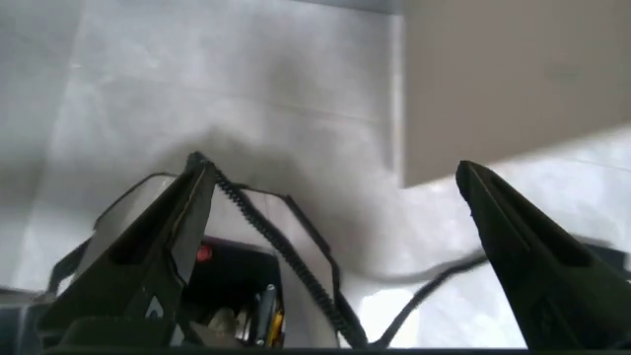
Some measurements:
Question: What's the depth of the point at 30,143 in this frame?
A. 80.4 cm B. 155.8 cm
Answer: A

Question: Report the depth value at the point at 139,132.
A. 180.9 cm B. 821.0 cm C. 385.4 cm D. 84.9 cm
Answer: D

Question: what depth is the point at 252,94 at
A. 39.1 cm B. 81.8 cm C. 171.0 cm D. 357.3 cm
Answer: B

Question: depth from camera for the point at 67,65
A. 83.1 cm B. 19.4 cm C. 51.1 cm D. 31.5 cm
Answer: A

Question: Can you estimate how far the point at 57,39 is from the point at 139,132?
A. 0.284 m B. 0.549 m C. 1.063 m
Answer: A

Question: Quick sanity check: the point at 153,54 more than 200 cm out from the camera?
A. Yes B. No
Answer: B

